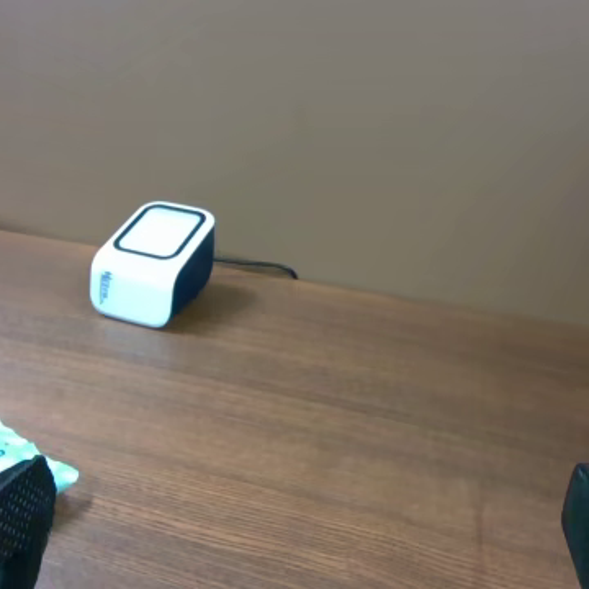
[request] From the camera, how far is the white barcode scanner at x=152, y=262?
[reply] 496 mm
[request] From this photo, how wide is the white barcode scanner at x=152, y=262?
[reply] 109 mm
